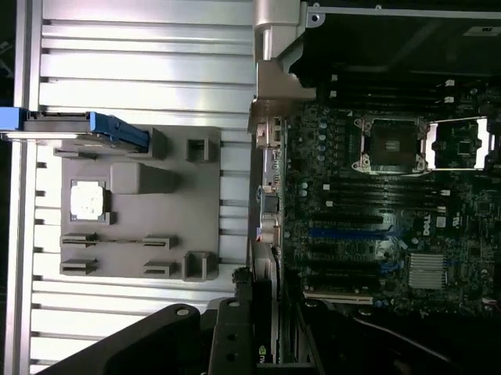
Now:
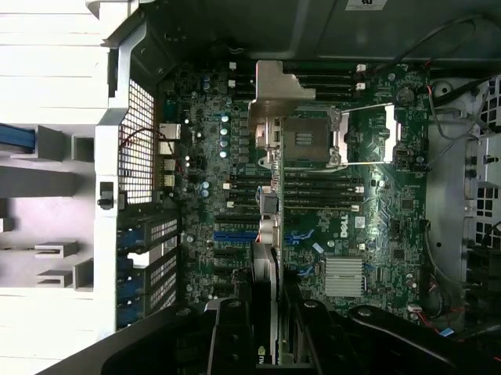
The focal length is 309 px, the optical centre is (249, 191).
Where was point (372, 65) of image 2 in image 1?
[458, 80]
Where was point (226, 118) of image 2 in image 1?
[325, 125]
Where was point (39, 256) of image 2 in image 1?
[146, 248]
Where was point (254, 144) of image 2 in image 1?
[347, 150]
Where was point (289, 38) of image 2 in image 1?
[392, 56]
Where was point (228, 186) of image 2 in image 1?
[328, 187]
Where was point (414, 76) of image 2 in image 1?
[494, 91]
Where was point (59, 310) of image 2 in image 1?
[156, 298]
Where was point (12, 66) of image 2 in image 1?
[116, 71]
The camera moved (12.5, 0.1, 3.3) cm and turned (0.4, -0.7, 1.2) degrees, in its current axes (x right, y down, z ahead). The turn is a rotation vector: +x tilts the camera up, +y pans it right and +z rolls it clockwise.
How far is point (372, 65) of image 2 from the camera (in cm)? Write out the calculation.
Match in image 1: (458, 80)
Lens distortion: small
With the camera's turn undone = (458, 80) rotated by (-0.4, 0.7, -1.2) degrees = (461, 77)
Parallax in x = 461 − 372 = 89 px
Pixels from centre = 461 − 249 = 212 px
Depth = (focal length × move right − pixels from centre × move ahead) ÷ parallax = (309 × 12.5 − 212 × 3.3) ÷ 89 = (3862.5 − 699.6) ÷ 89 = 3162.9 ÷ 89 = 35.5 cm
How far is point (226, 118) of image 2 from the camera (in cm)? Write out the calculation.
Match in image 1: (325, 125)
Lens distortion: small
With the camera's turn undone = (325, 125) rotated by (-0.4, 0.7, -1.2) degrees = (328, 125)
Parallax in x = 328 − 226 = 102 px
Pixels from centre = 328 − 249 = 79 px
Depth = (focal length × move right − pixels from centre × move ahead) ÷ parallax = (309 × 12.5 − 79 × 3.3) ÷ 102 = (3862.5 − 260.7) ÷ 102 = 3601.8 ÷ 102 = 35.3 cm
